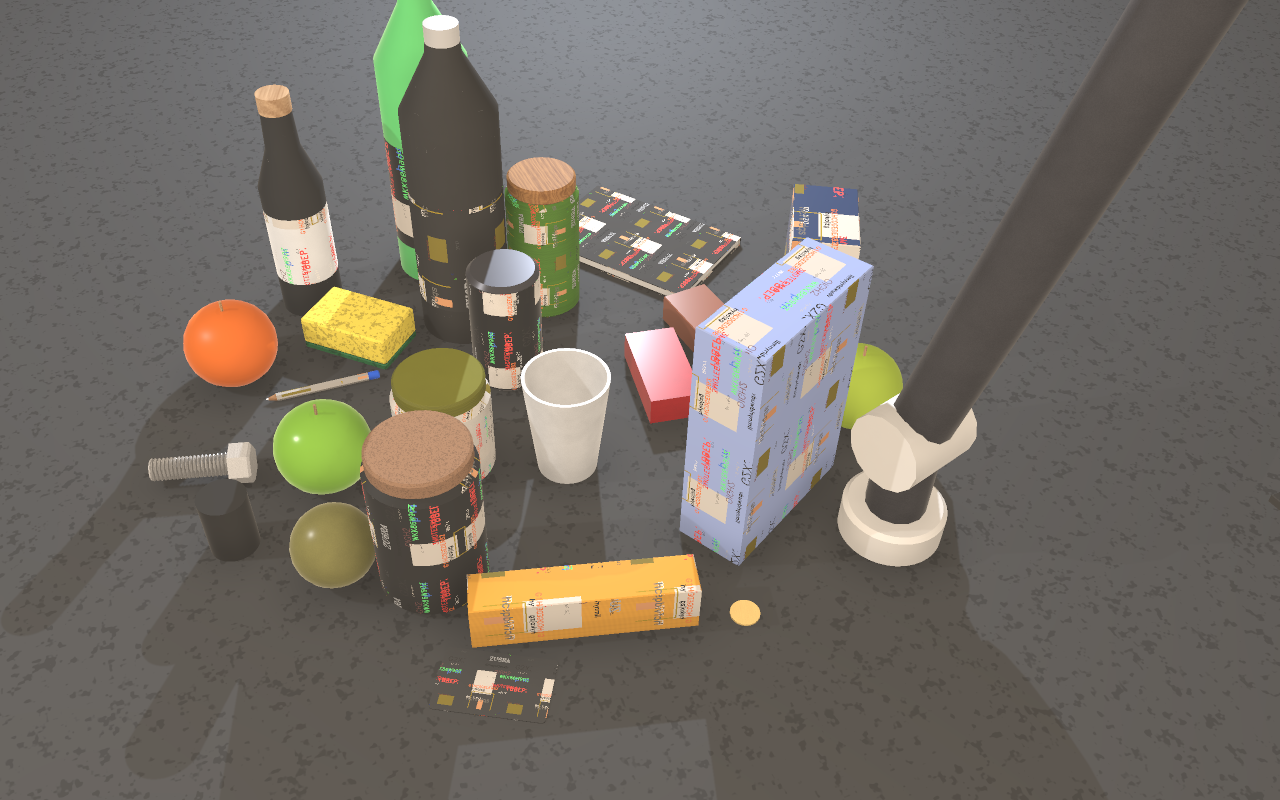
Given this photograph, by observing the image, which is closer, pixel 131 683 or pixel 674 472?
pixel 131 683

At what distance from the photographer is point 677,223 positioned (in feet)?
4.182

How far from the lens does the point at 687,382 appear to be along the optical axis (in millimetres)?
1048

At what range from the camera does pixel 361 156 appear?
4.529 feet

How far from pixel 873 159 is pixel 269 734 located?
0.983 metres

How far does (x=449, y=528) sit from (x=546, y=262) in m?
0.371

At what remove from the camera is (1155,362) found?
1133 millimetres

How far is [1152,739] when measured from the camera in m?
0.816

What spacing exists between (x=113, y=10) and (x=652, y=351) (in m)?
1.112

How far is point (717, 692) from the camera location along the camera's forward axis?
2.739 feet

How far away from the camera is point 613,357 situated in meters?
1.114

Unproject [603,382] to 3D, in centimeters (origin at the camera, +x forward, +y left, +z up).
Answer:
(95.6, 3.1, 1.5)

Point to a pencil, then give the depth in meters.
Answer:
(325, 386), 1.062 meters

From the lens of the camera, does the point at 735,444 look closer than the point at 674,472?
Yes

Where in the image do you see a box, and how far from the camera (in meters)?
[583, 600], 0.839 meters

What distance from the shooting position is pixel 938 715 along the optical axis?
2.710 ft

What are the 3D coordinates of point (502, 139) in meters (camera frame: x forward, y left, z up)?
(1.421, 0.172, 0.327)

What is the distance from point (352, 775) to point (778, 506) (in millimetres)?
389

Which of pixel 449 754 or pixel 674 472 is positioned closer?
pixel 449 754
